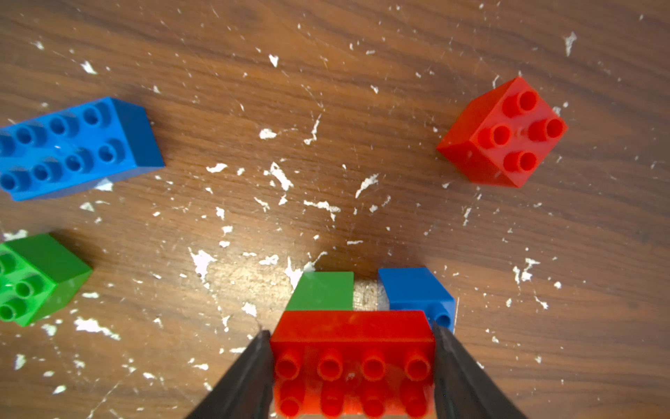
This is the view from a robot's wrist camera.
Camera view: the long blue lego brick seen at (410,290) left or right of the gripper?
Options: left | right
right
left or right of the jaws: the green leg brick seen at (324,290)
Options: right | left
left
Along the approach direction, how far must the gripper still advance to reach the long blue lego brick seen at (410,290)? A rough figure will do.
1 inch
